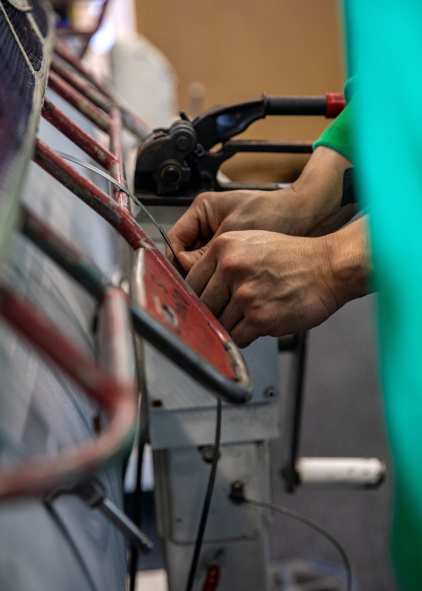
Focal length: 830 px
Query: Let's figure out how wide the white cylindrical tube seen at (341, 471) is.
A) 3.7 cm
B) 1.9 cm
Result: A)
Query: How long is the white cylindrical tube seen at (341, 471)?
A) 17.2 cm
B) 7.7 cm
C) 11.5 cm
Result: C)
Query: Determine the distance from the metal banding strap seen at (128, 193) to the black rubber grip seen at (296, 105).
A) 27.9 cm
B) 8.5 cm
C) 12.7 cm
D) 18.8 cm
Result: A)
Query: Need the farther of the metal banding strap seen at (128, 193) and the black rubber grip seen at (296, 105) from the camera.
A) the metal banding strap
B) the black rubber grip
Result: B)
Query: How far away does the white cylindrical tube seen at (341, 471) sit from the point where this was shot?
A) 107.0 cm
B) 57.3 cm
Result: A)
